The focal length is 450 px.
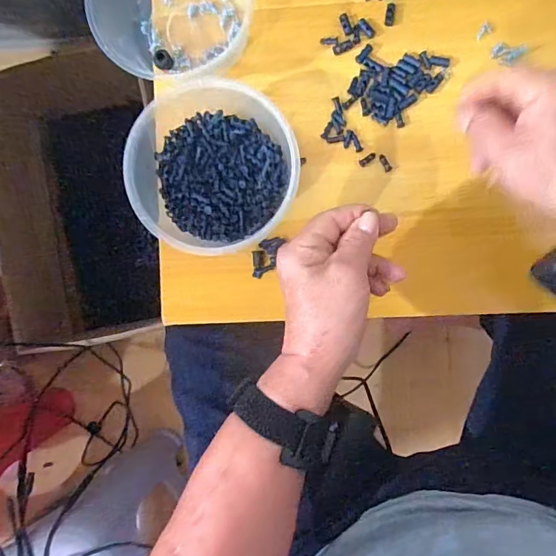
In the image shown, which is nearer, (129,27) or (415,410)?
(129,27)

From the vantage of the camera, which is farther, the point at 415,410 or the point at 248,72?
the point at 415,410

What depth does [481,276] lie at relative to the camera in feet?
1.234

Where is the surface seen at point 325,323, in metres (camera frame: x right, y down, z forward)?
(0.033, 0.030, 0.298)

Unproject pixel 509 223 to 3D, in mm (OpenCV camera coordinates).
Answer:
(192, -45, 357)

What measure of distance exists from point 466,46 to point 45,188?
823 mm

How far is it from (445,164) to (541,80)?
13.6cm

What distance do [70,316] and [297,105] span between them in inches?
28.38

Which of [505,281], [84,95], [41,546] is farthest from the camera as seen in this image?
[84,95]

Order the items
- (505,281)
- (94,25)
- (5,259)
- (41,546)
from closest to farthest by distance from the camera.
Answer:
1. (505,281)
2. (94,25)
3. (41,546)
4. (5,259)

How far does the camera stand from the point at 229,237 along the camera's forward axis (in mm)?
418

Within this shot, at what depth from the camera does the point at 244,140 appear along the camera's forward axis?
16.46 inches

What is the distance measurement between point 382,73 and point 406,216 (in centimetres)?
13.2

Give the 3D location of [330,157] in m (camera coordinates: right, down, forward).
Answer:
(0.051, -0.112, 0.422)

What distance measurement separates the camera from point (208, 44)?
0.442 m

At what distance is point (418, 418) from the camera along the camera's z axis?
0.861 metres

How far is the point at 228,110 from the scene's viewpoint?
0.425 metres

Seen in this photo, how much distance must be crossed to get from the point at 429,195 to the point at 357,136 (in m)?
0.086

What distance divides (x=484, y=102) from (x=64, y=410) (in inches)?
42.09

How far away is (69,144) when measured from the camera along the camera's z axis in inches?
38.44

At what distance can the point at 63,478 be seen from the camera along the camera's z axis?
1.074 meters

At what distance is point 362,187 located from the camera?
16.38 inches

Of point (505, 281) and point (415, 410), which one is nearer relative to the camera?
point (505, 281)
